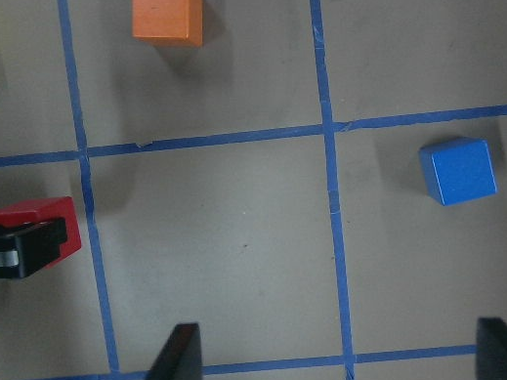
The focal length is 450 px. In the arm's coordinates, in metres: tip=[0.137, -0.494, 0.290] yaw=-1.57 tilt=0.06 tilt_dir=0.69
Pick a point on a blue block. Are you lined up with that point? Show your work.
Blue block: pixel (457, 167)
Where the gripper would land: (327, 212)
Gap right in the picture ≈ 0.114 m
Gap up in the picture ≈ 0.045 m
Picture right, in the arm's axes = (cos(yaw), sin(yaw)) = (cos(-1.57), sin(-1.57)) = (0.001, -1.000)
Picture up, in the arm's axes = (-sin(yaw), cos(yaw)) = (1.000, 0.001)
Move = gap right × picture right + gap up × picture up = 0.114 × (0.001, -1.000) + 0.045 × (1.000, 0.001) = (0.045, -0.114) m
Target = tip + move = (0.137, -0.494) + (0.045, -0.114) = (0.182, -0.608) m
Length of the move = √(0.045² + (-0.114)²) = 0.123 m
Lined up (within 0.02 m)? 0.123 ≥ 0.02, so no
